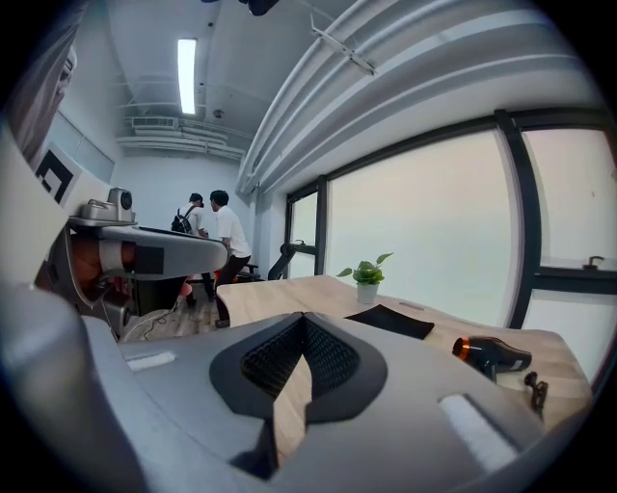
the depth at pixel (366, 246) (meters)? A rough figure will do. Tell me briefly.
Its depth is about 1.2 m.
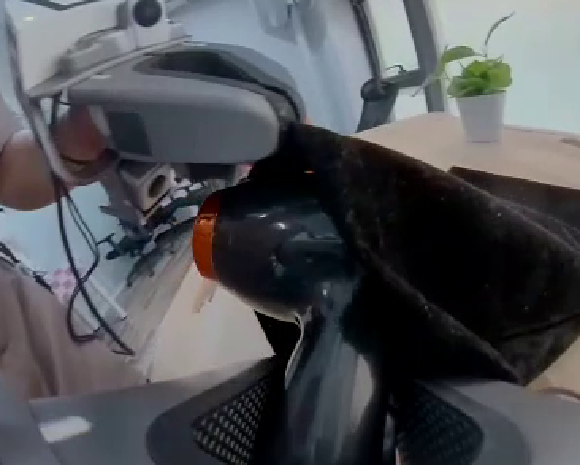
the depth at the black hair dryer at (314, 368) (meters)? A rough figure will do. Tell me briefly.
Its depth is about 0.1 m.
